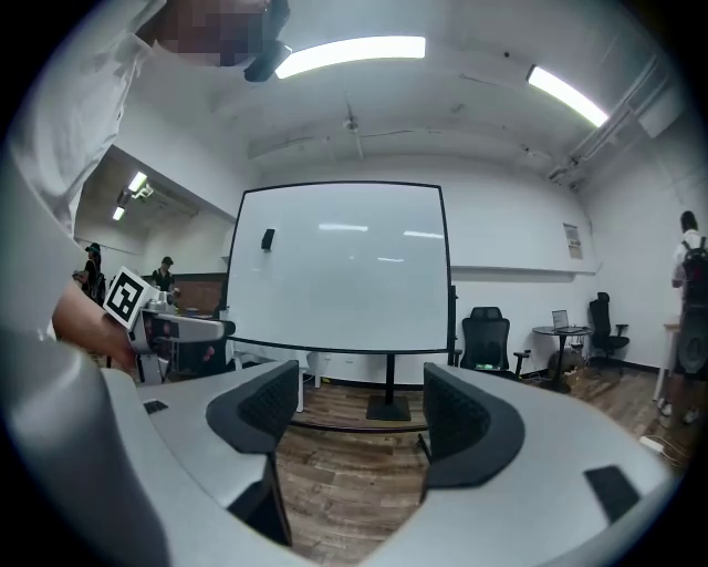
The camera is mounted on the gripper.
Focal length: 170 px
Of the two, the whiteboard at (341, 267) and point (428, 168), the one nearest the camera is the whiteboard at (341, 267).
From the lens, point (303, 178) is about 2389 millimeters away.
Looking through the camera, point (420, 279) is about 815 millimeters away.
Of the pair point (322, 282) and point (247, 163), the one farther out is point (247, 163).
From the viewpoint of this photo, point (248, 340) is 810 millimeters away.
Point (237, 290) is at a depth of 856 millimeters.
